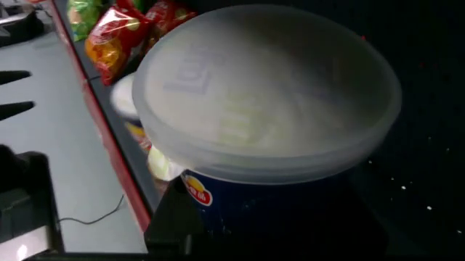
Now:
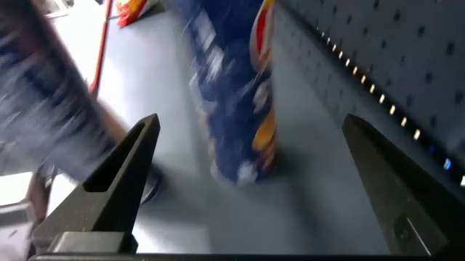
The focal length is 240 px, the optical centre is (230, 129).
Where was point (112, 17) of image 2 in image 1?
[91, 78]
